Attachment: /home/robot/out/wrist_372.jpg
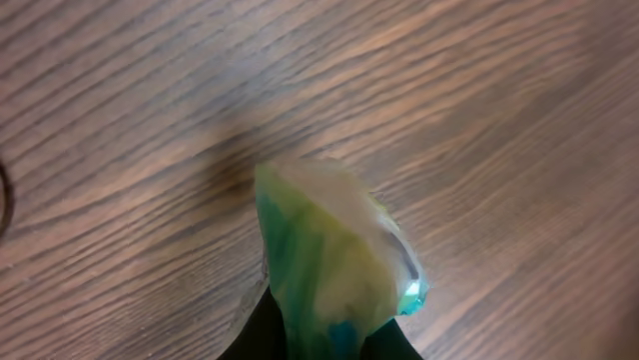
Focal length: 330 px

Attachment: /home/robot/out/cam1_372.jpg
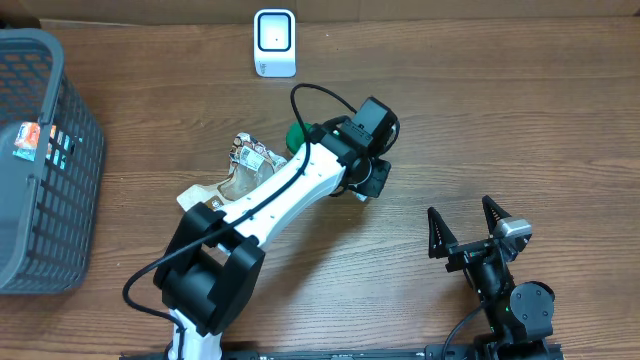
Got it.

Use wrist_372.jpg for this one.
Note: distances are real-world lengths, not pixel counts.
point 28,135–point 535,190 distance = 0.266 metres.
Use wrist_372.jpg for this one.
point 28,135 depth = 0.140 metres.
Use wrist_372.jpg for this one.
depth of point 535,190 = 0.197 metres.
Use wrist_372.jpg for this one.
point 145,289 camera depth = 0.160 metres.
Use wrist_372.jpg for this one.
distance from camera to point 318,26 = 0.157 metres.
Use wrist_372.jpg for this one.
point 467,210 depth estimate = 0.189 metres.
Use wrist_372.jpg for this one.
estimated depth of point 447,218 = 0.187 metres.
